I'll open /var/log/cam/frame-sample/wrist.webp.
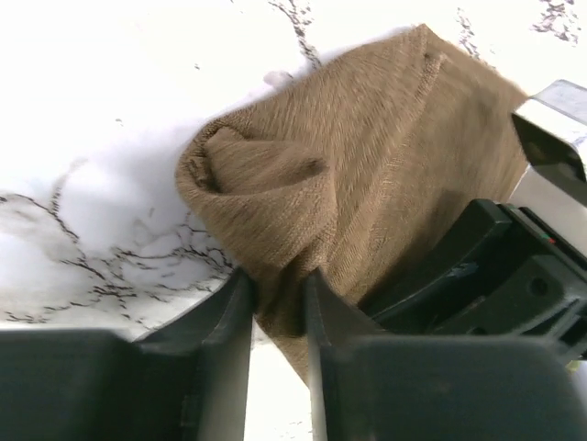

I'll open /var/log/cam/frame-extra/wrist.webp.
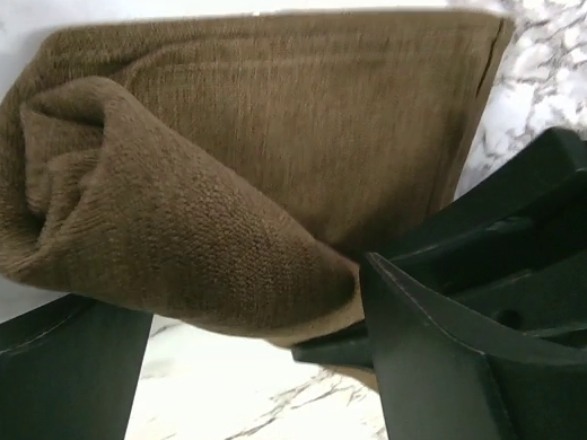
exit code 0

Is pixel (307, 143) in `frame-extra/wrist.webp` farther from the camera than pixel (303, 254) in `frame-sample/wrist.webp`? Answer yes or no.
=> Yes.
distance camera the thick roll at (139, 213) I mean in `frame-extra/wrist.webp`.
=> 9.5 cm.
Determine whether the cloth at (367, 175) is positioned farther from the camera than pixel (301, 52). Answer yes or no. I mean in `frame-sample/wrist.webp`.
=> Yes.
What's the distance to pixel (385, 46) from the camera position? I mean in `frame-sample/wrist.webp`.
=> 14.3 cm.
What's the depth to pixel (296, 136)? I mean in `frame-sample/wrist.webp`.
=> 13.6 cm.
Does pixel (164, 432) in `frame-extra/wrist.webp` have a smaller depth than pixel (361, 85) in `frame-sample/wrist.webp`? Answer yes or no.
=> No.
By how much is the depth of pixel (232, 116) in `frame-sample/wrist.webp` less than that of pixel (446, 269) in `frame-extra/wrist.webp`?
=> 5.9 cm.
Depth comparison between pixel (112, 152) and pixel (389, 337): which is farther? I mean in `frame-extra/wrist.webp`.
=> Pixel (389, 337).
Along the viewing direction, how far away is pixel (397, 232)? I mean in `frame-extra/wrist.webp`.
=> 21.9 cm.
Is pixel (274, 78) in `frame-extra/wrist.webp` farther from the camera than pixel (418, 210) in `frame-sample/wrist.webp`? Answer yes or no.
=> No.
